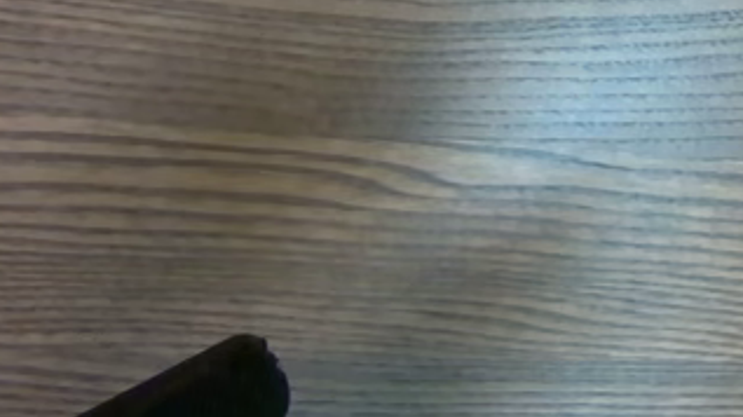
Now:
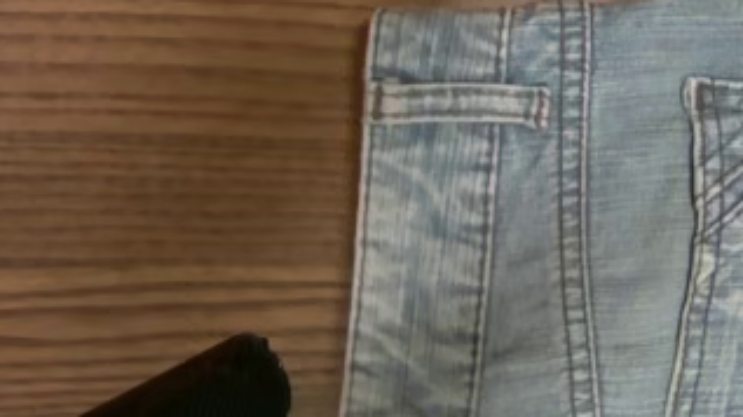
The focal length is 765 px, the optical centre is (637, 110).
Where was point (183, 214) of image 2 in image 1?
[76, 65]
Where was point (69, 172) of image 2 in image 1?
out of view
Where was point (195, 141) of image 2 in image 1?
out of view
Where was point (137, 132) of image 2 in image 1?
out of view
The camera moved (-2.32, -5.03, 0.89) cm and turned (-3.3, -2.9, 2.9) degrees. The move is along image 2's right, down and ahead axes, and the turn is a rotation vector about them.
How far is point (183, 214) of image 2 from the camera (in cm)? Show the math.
In image 1: (76, 65)
Lens distortion: too large to triangulate
Depth ≈ 22.9 cm
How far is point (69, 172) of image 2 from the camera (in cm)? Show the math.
In image 1: out of view, so can't triangulate
Depth ≈ 22.3 cm
